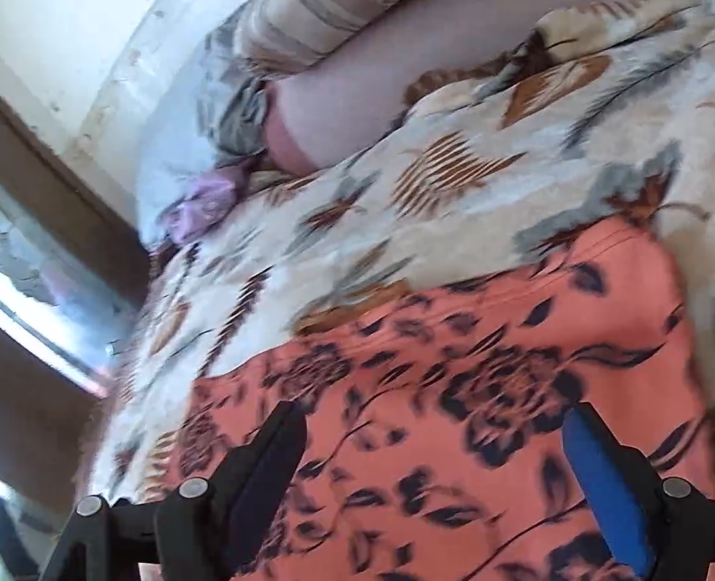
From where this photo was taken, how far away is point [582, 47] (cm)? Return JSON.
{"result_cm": 37.5}
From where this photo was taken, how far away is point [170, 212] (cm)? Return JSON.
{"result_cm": 88.2}
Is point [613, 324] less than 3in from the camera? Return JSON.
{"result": false}
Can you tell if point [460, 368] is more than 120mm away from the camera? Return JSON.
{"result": true}
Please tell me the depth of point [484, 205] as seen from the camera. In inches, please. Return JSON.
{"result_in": 13.5}
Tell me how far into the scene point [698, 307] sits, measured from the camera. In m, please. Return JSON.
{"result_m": 0.162}
